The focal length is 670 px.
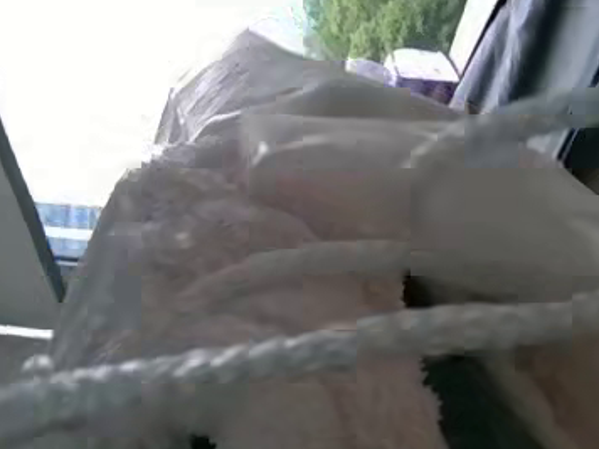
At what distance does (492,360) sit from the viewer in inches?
2.86

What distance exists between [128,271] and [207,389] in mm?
22

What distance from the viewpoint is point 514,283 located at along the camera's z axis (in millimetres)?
77

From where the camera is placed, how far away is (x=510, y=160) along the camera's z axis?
88mm

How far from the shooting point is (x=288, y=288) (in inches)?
2.66

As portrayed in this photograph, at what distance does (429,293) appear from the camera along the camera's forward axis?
7.5 cm

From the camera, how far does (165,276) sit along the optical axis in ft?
0.238

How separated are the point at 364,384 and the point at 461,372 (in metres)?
0.014

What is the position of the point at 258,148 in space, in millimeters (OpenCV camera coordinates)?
(-5, -9, 79)

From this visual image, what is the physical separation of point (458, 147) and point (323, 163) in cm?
1.8

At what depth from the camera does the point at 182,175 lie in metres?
0.081

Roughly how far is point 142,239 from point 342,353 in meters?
0.029

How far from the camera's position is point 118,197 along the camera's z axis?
8.2 cm

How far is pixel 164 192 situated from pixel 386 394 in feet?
0.119

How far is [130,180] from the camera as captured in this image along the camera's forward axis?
8.2 cm

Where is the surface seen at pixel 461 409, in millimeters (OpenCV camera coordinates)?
(16, 18, 66)

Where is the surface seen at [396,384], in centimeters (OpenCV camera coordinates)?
(0.9, 1.5, 6.1)
